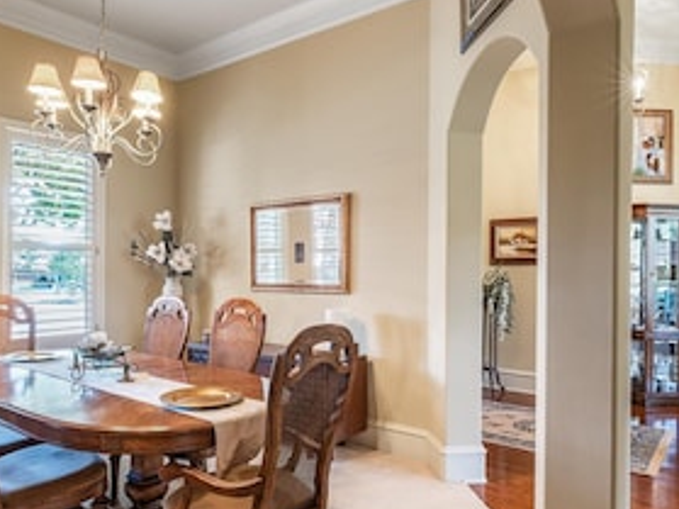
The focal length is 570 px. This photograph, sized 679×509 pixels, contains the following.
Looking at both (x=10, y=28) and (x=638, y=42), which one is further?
(x=638, y=42)

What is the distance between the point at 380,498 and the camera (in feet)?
10.2

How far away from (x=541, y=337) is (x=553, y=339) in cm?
9

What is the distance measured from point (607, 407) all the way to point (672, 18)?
4.67 metres

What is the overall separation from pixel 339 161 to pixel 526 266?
2805 millimetres

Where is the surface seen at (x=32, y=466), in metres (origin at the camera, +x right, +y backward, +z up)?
(-1.23, -2.25, -0.86)

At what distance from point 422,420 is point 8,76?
385cm

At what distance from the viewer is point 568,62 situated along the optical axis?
196 centimetres

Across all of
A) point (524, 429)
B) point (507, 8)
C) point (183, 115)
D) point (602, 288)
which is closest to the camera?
point (602, 288)

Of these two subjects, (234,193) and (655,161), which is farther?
(655,161)

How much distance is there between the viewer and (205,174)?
5.13 metres

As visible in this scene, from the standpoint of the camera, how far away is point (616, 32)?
1.88m

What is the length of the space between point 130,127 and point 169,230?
3.34 ft

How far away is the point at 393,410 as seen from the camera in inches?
153

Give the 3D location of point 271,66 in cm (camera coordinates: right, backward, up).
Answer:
(-55, -471, 150)

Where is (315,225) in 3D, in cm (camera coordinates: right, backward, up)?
(-19, -432, 21)

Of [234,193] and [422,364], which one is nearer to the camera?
[422,364]

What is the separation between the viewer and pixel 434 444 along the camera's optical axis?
3558 millimetres

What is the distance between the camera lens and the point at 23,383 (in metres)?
2.57

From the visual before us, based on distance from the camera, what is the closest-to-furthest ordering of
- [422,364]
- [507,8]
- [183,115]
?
[507,8]
[422,364]
[183,115]

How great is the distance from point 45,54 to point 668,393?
6017 millimetres

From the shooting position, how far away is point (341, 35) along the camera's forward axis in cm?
428

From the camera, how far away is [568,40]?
195 centimetres
